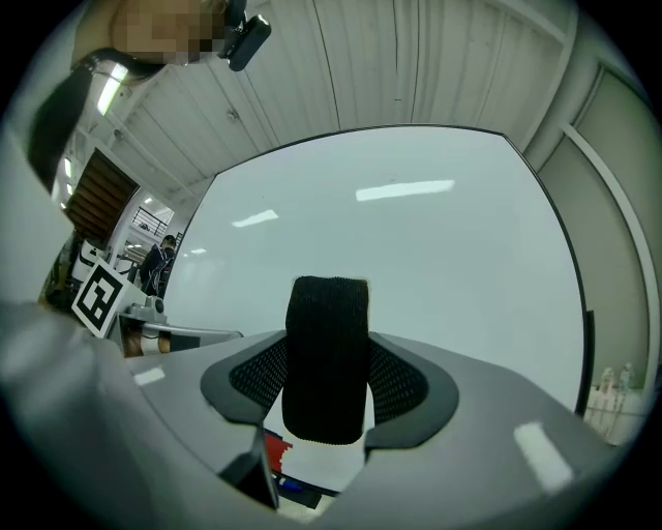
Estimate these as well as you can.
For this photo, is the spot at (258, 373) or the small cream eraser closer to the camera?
No small cream eraser in this image
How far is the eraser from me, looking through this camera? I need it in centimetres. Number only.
8
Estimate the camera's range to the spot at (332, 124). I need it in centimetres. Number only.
123
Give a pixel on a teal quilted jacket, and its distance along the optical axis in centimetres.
Not in the image
